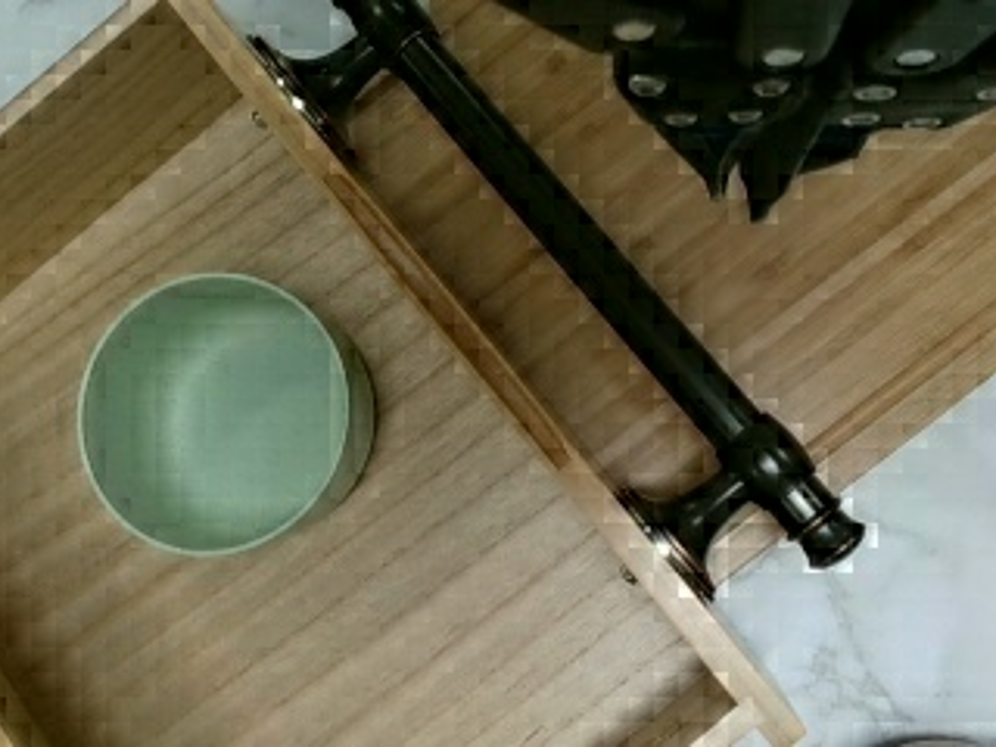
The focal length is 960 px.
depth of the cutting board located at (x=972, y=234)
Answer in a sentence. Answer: Looking through the camera, the cutting board located at (x=972, y=234) is about 421 mm away.
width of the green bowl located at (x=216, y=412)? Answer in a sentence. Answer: The green bowl located at (x=216, y=412) has a width of 112 mm.
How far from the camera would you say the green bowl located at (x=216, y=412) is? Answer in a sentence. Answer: From the viewpoint of this photo, the green bowl located at (x=216, y=412) is 418 mm away.
